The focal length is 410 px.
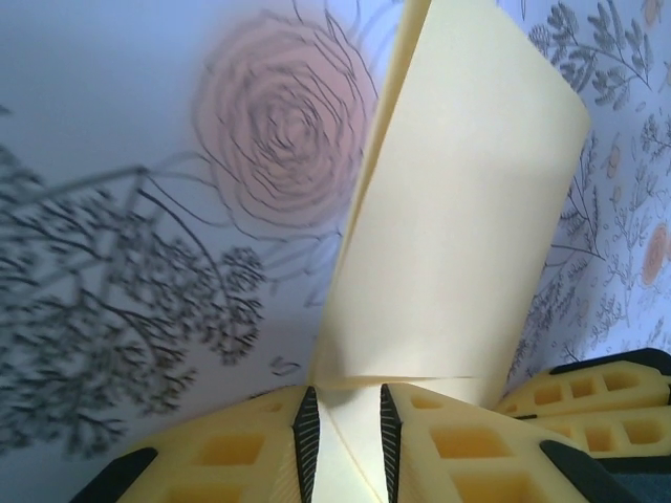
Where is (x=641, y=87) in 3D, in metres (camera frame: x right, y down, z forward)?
(0.133, -0.073, 0.178)

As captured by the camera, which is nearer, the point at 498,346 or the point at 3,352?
the point at 3,352

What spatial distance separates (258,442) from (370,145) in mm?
63

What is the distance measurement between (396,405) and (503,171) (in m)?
0.082

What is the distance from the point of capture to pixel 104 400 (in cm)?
6.7

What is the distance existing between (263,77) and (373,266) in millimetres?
49

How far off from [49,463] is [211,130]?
0.059 m

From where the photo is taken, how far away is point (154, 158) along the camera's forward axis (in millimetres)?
64

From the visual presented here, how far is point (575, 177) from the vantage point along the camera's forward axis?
6.15 inches

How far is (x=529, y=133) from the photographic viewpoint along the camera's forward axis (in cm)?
13.0

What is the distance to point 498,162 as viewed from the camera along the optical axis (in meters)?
0.122

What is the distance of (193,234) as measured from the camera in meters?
0.070

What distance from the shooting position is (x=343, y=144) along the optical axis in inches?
3.37

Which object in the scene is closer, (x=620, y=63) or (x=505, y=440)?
(x=505, y=440)

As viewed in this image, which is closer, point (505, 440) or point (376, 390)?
point (505, 440)

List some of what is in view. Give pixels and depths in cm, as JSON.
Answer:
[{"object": "paper", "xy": [461, 232], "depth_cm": 11.8}]

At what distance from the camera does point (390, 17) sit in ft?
0.283

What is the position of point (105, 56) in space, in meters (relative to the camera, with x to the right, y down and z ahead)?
(-0.033, -0.028, 0.057)
